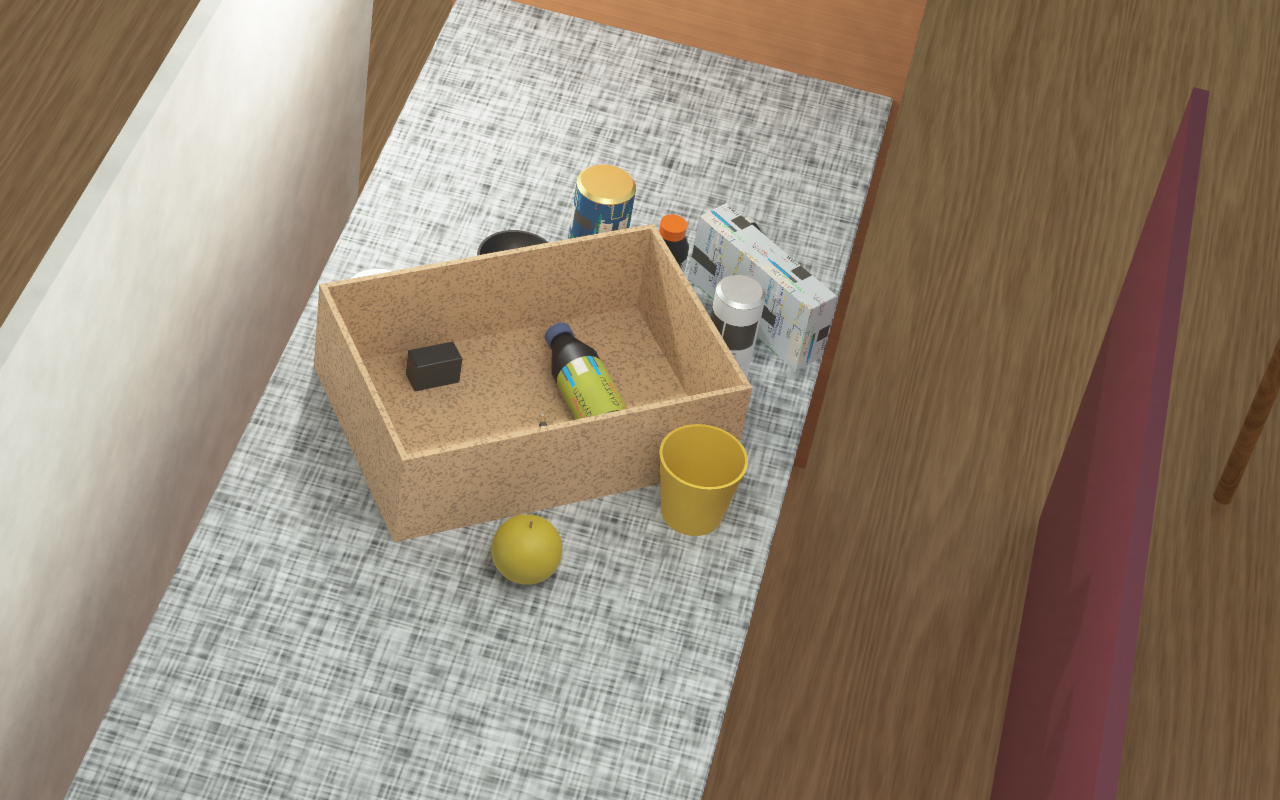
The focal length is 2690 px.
the bottle at (x=581, y=375) grasp width = 0.05 m
